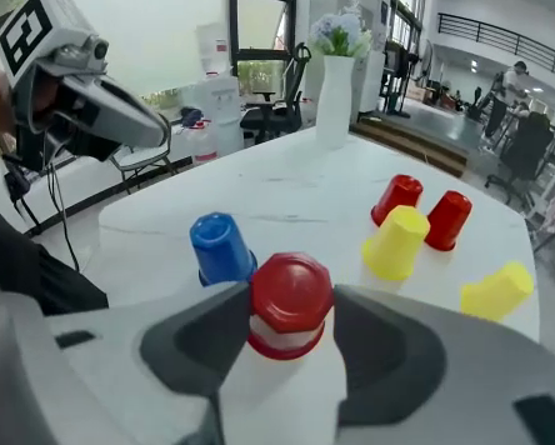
extra depth of point <461, 279> over the blue cup at pixel <219, 246> (inches):
1.1
spatial distance the red cup at pixel <289, 306> to the blue cup at pixel <219, 246> (inches):
3.7
farthest of point <209, 273> and the red cup at pixel <289, 306>:
point <209, 273>
distance from camera to point <264, 169> (inches):
16.0
